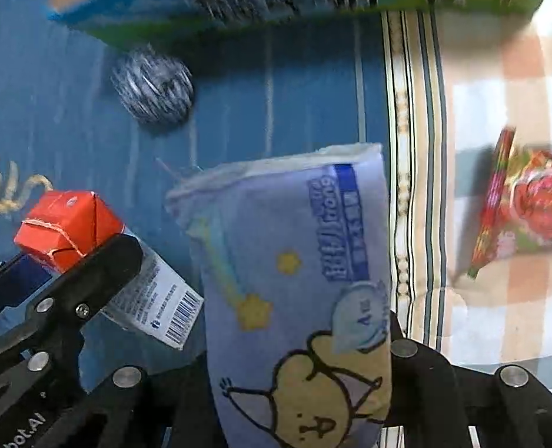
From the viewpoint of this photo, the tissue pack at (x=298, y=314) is 64 mm away.
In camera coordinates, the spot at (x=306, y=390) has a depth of 66 mm.
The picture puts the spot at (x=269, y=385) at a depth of 67 mm.
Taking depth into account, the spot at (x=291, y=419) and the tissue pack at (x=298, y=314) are 24 mm apart.
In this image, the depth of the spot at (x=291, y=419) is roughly 67 mm.
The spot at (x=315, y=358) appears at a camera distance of 65 mm.
